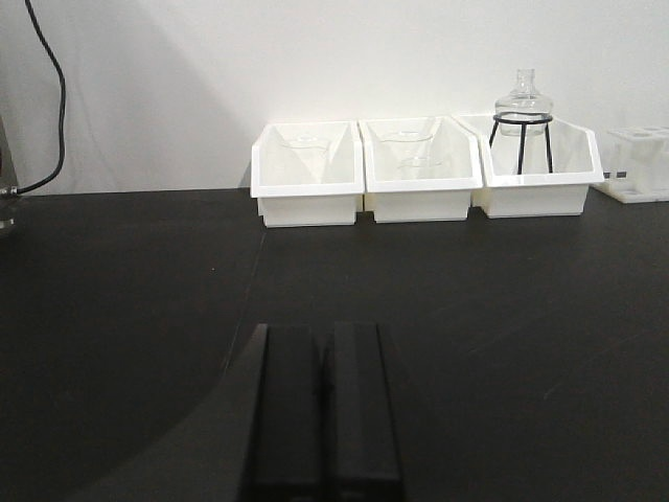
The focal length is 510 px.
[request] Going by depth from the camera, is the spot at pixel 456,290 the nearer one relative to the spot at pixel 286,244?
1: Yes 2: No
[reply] 1
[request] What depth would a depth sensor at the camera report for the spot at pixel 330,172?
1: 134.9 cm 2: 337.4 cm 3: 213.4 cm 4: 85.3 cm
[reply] 4
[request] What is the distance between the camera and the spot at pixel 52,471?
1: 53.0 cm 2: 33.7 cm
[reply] 2
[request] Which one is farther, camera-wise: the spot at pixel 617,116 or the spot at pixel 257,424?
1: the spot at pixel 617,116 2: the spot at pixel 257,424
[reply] 1
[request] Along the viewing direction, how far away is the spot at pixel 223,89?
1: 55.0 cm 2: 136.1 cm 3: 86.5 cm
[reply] 3
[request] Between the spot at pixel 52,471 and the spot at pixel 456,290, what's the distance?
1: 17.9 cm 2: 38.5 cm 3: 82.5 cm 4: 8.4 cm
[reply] 2
